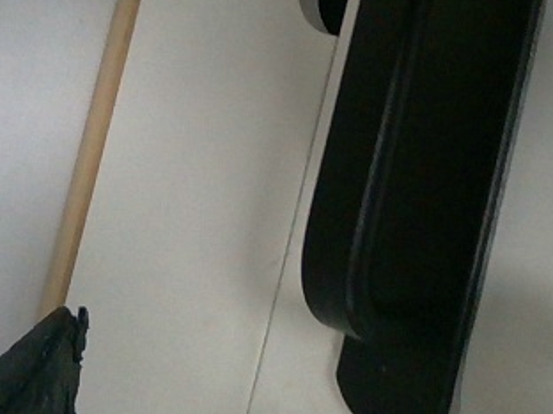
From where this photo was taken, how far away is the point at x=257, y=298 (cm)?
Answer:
approximately 17.9 cm
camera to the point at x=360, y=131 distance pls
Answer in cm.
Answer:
approximately 12.9 cm
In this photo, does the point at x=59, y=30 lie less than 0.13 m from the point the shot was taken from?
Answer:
no
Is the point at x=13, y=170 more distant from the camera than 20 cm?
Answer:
yes
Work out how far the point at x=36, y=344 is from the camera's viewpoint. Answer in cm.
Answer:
approximately 9.1 cm
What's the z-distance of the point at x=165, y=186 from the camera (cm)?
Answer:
approximately 21.7 cm
